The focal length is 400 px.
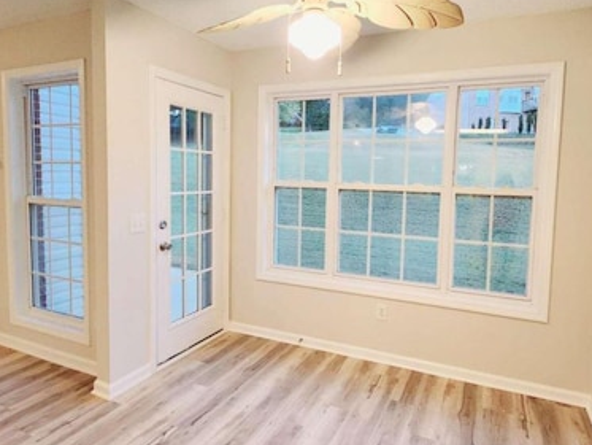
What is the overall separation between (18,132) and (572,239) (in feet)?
12.8

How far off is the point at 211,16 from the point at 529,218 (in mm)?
2474

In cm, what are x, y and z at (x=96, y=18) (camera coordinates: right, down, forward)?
(-115, -120, 232)

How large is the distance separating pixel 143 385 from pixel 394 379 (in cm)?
167

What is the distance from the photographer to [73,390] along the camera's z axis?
2704mm

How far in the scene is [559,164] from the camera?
2.34m

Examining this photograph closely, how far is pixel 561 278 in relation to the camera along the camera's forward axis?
7.94 ft

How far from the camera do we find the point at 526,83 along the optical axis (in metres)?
2.43

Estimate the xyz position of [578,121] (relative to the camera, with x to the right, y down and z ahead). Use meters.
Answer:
(1.70, -0.61, 2.27)

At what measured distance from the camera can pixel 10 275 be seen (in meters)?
3.23

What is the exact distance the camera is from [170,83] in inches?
108

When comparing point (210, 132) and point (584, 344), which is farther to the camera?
point (210, 132)

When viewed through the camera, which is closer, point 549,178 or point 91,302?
point 549,178

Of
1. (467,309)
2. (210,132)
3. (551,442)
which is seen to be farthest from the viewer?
(210,132)

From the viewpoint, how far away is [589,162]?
227 cm

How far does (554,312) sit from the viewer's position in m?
2.46

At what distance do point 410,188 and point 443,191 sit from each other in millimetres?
238

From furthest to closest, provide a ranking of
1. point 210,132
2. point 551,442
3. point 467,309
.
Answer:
point 210,132
point 467,309
point 551,442

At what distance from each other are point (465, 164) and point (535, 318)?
1.08m

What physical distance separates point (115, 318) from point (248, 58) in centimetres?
217

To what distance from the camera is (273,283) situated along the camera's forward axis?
134 inches

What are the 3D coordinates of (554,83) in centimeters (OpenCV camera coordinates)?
(158, -85, 229)

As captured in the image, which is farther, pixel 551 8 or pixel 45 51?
pixel 45 51
